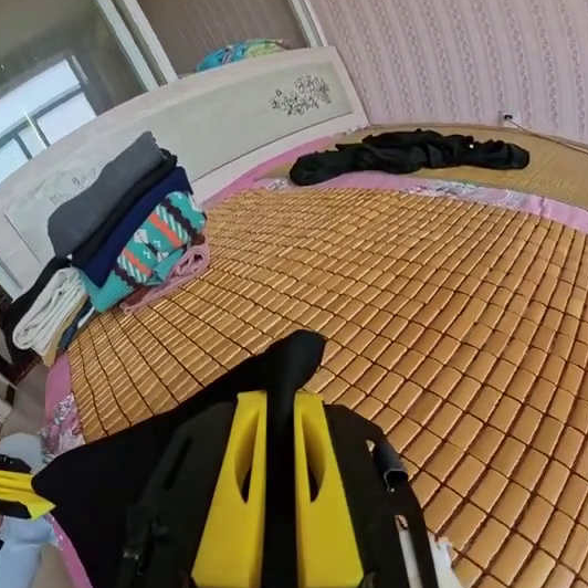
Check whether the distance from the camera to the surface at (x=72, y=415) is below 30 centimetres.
No.

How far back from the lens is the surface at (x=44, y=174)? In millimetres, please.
893 millimetres.

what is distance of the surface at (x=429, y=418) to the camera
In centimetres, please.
Maybe 27.0 centimetres.

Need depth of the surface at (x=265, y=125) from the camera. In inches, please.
55.7 inches.

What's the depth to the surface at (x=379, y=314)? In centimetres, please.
The surface at (x=379, y=314) sits about 41.1 centimetres away.

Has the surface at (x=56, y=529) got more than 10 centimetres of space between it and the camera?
Yes.

